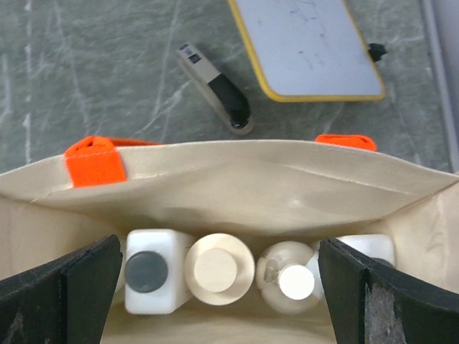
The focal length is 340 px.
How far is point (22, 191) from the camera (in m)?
0.24
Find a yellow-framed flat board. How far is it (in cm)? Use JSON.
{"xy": [306, 47], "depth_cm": 38.8}
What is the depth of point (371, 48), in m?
0.45
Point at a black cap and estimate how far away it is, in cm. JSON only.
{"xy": [151, 271], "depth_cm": 28.0}
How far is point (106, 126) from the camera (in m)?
0.49
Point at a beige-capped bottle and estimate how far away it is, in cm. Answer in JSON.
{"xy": [219, 269], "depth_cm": 30.1}
